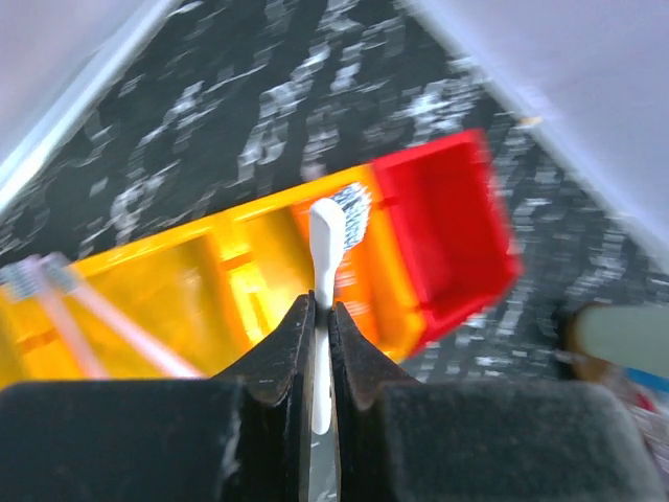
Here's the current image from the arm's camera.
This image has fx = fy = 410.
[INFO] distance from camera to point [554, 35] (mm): 434
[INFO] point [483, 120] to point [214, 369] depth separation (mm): 146
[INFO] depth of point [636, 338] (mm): 426
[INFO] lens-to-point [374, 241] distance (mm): 324
